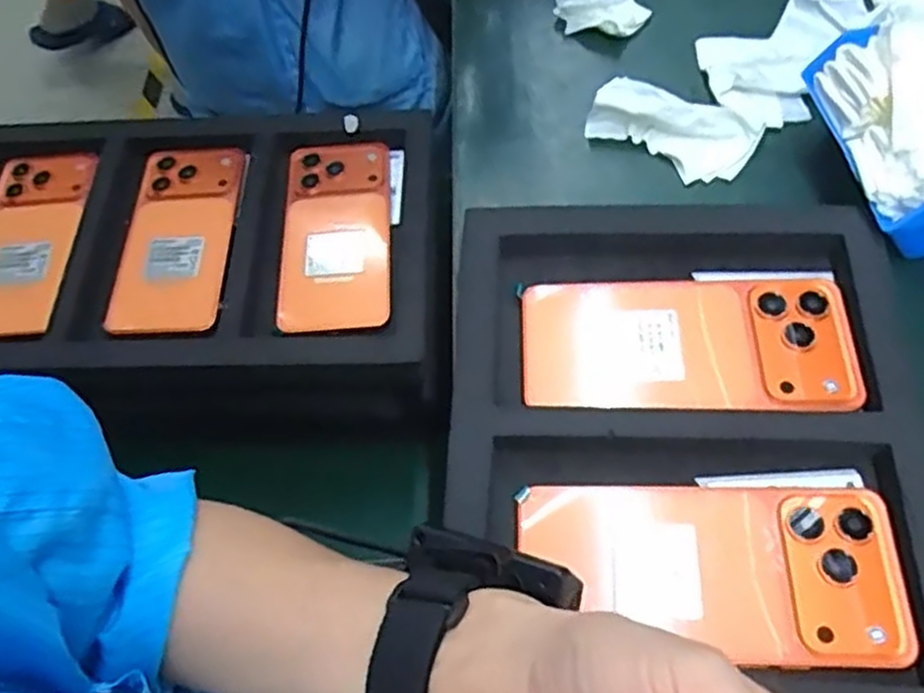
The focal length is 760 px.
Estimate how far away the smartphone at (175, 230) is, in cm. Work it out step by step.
Opposite edges: (194, 149), (157, 333)
Actual span across the line of sight: about 13.5 cm
Span in pixels = sqrt((194 - 157)^2 + (333 - 149)^2) = 188 px
Distance = focal length * actual span / span in pixels = 760 * 13.5 / 188 = 54.6 cm
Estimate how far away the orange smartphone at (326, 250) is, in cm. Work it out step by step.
Opposite edges: (335, 145), (333, 331)
Actual span across the line of sight: about 13.5 cm
Span in pixels = sqrt((335 - 333)^2 + (331 - 145)^2) = 186 px
Distance = focal length * actual span / span in pixels = 760 * 13.5 / 186 = 55.2 cm
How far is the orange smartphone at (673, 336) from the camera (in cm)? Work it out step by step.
Opposite edges: (521, 342), (854, 342)
Actual span across the line of sight: about 17.0 cm
Span in pixels = 854 - 521 = 333 px
Distance = focal length * actual span / span in pixels = 760 * 17.0 / 333 = 38.8 cm
